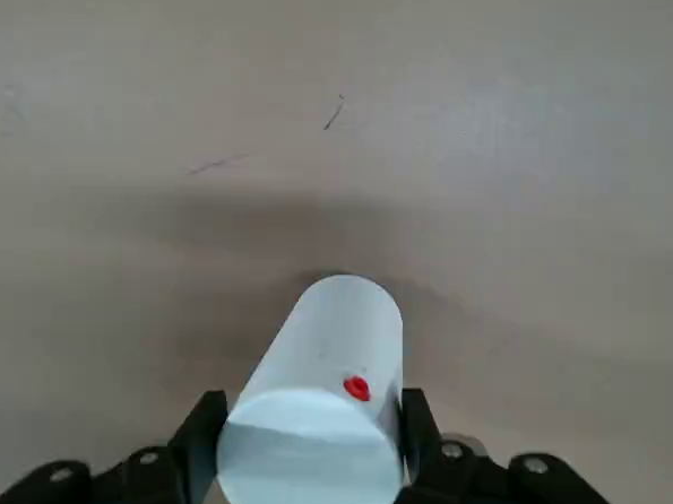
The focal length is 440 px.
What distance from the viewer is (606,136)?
22.9 cm

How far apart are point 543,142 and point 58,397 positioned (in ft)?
1.110

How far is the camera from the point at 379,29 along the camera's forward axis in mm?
231

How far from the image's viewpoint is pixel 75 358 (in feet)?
0.930

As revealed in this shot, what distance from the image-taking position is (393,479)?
0.126m

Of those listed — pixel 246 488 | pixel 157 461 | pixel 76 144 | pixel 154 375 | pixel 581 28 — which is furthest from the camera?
pixel 154 375

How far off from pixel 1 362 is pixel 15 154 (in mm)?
137

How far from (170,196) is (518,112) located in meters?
0.201

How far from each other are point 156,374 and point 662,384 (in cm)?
30.4

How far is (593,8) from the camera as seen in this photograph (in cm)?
21.9

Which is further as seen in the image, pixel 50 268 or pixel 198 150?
pixel 50 268

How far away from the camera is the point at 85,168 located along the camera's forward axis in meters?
0.260

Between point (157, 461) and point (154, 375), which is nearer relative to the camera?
point (157, 461)

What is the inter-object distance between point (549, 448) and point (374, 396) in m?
0.189

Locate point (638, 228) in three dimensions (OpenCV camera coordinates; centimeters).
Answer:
(16.5, -1.3, 23.6)

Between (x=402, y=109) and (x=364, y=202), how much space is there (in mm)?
55

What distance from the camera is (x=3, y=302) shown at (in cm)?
28.1

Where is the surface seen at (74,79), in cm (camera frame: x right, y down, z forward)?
(-15.1, -10.0, 25.2)

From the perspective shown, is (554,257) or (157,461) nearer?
(157,461)

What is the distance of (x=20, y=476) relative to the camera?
11.93 inches

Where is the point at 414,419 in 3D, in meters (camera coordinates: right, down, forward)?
(0.022, 0.047, 0.122)

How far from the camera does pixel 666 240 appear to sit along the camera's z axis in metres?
0.235

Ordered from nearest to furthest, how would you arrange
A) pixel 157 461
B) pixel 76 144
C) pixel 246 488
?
pixel 157 461 → pixel 246 488 → pixel 76 144
